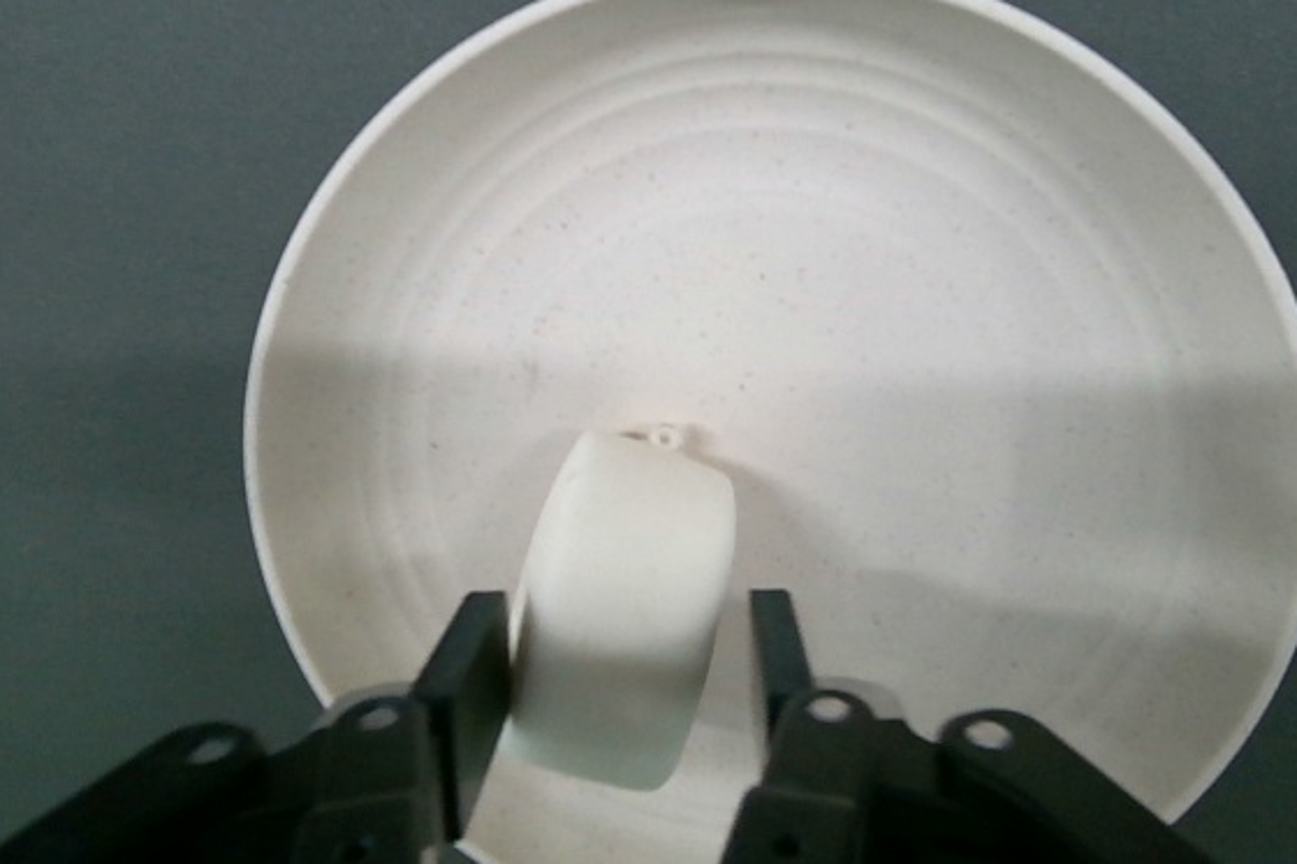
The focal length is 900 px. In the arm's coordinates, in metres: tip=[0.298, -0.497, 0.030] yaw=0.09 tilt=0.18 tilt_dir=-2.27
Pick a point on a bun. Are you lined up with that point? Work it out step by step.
Bun: pixel (626, 614)
Spot straight below the gripper: (629, 678)
Gap right in the picture ~ 0.003 m
Gap up in the picture ~ 0.020 m
Picture right, in the arm's axes = (cos(yaw), sin(yaw)) = (cos(0.09), sin(0.09)) = (0.996, 0.090)
Picture up, in the arm's axes = (-sin(yaw), cos(yaw)) = (-0.090, 0.996)
Move = gap right * picture right + gap up * picture up = 0.003 * (0.996, 0.090) + 0.020 * (-0.090, 0.996) = (0.001, 0.020) m
Target = tip + move = (0.298, -0.497) + (0.001, 0.020) = (0.299, -0.477) m
Distance to move = sqrt(0.001**2 + 0.020**2) = 0.02002 m
Lined up (within 0.02 m)? 0.02002 >= 0.02, so no
